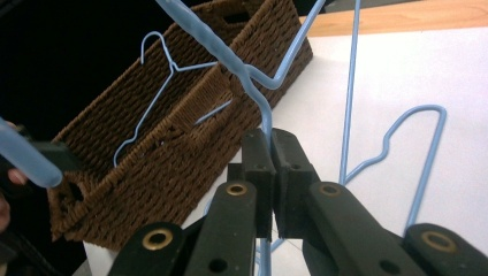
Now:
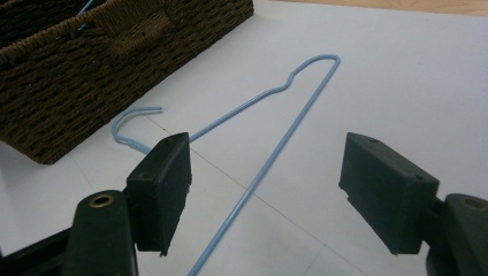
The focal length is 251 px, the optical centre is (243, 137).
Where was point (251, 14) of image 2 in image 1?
[311, 58]
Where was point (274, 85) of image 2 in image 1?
[367, 153]
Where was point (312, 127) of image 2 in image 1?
[437, 214]
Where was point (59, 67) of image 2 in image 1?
[150, 175]
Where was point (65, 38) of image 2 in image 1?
[151, 149]
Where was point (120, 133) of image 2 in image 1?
hidden
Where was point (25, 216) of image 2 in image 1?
out of view
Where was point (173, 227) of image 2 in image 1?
on the gripper
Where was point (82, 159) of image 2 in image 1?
hidden
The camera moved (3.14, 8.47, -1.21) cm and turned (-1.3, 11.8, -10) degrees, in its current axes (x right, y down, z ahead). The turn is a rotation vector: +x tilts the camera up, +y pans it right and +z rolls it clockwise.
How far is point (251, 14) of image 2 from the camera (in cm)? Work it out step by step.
Match in image 1: (311, 58)
Lens distortion: small
Without the rotation = (311, 58) rotated by (1.3, -11.8, 10) degrees = (271, 63)
Parallax in y = 63 - 14 = 49 px
Pixels from centre = 63 - 137 = -74 px
Depth = (focal length * move down - pixels from centre * move ahead) / parallax = (251 * 8.47 - (-74) * (-1.21)) / 49 = (2125.97 - 89.54) / 49 = 2036.43 / 49 = 41.6 cm
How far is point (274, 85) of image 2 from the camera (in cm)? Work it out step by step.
Match in image 1: (367, 153)
Lens distortion: small
Without the rotation = (367, 153) rotated by (1.3, -11.8, 10) degrees = (304, 162)
Parallax in y = 162 - 85 = 77 px
Pixels from centre = 162 - 137 = 25 px
Depth = (focal length * move down - pixels from centre * move ahead) / parallax = (251 * 8.47 - 25 * (-1.21)) / 77 = (2125.97 - (-30.25)) / 77 = 2156.22 / 77 = 28.0 cm
